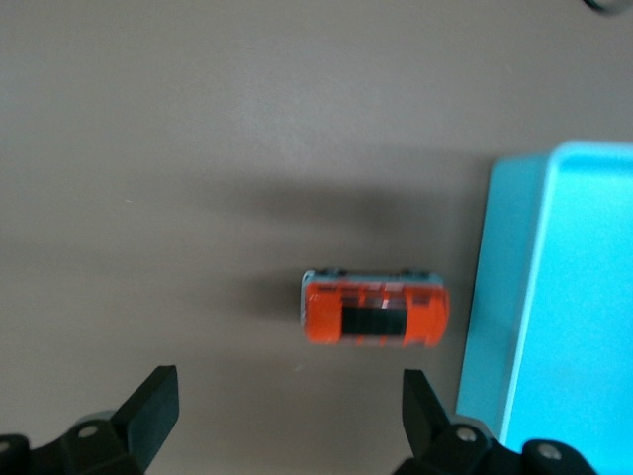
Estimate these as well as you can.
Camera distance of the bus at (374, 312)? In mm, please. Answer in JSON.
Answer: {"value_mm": 289}
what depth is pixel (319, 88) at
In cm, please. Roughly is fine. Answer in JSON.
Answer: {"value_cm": 31}
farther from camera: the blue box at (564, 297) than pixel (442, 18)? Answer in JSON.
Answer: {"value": true}
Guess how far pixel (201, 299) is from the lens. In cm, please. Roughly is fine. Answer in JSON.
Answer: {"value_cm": 35}
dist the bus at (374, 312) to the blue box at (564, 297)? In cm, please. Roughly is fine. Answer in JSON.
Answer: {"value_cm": 19}
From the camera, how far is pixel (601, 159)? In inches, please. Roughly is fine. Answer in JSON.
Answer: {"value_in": 10}
